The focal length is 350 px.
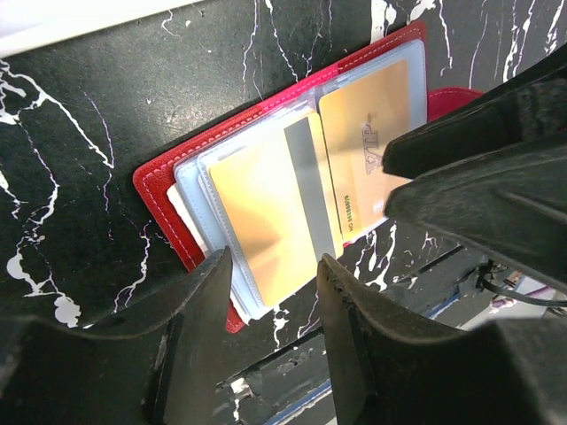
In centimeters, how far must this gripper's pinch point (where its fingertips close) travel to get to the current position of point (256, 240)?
1.3

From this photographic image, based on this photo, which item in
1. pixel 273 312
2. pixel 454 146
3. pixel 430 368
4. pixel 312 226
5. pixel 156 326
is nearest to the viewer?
pixel 430 368

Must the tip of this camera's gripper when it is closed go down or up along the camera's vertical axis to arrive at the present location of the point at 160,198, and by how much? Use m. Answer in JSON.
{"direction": "up", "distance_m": 0.025}

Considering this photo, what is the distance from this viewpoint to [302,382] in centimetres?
26.1

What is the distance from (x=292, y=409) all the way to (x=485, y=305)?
0.293 metres

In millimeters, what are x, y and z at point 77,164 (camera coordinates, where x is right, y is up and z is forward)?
(-67, 17, 115)

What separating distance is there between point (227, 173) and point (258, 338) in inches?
4.52

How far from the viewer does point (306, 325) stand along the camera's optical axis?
0.230 m

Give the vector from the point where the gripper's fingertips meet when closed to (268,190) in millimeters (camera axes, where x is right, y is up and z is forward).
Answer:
(-2, 29, 1)

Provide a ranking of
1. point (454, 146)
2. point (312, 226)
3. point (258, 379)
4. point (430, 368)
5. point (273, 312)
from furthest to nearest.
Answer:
1. point (258, 379)
2. point (273, 312)
3. point (312, 226)
4. point (454, 146)
5. point (430, 368)

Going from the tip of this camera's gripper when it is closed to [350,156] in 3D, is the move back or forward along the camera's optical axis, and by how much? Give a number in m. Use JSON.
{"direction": "forward", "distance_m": 0.021}

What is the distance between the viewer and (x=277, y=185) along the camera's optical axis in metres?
0.151

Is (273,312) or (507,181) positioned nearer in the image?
(507,181)

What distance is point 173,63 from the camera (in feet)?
0.392

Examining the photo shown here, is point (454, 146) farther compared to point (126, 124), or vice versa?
point (454, 146)

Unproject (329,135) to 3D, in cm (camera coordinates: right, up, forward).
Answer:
(2.4, 3.6, 15.8)

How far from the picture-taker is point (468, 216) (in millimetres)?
121

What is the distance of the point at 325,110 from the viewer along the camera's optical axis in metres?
0.152

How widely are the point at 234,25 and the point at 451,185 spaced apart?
0.312ft

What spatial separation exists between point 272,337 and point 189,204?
117mm

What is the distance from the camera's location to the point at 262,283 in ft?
0.558

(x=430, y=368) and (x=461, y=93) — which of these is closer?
(x=430, y=368)

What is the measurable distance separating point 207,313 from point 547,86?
142 mm

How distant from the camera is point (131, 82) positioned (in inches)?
4.51

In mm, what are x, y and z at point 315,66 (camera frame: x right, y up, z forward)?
(17, 65, 152)

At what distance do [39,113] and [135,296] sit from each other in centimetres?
8.0

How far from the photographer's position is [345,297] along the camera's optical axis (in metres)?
0.092
